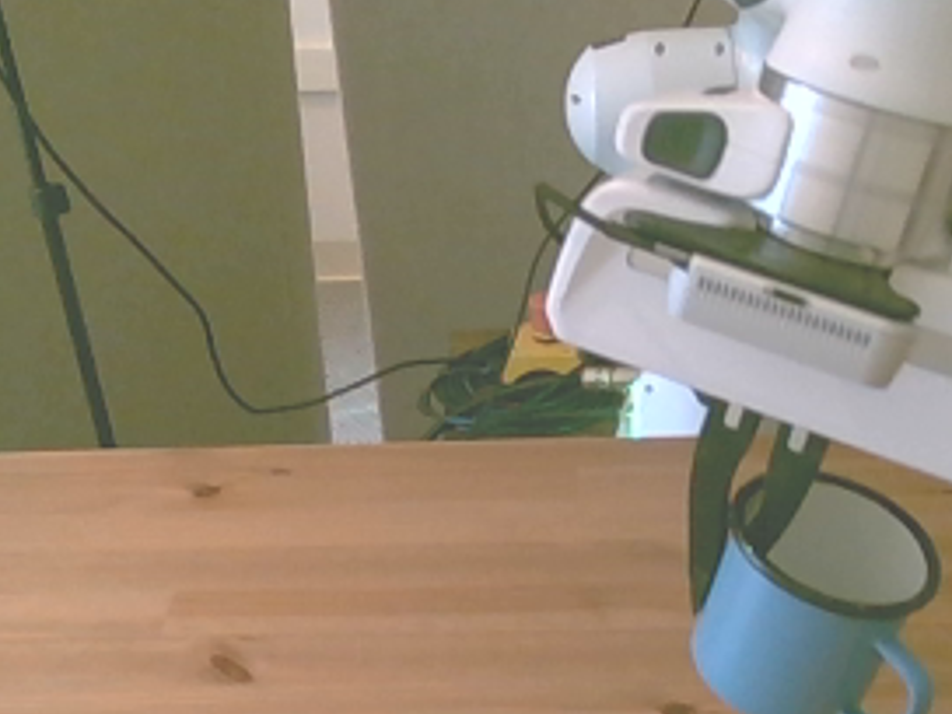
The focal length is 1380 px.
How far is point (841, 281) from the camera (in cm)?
50.4
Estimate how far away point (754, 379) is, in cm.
54.2
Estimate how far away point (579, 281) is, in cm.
55.1
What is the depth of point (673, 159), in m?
0.506
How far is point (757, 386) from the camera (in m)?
0.543
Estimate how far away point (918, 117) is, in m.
0.464
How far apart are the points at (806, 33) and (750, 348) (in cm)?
11.8
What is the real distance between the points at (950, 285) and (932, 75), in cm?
7.8
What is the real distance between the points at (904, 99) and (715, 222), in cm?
8.1
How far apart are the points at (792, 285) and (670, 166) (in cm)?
6.6
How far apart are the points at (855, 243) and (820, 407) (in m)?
0.073
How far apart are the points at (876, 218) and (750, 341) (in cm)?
7.5
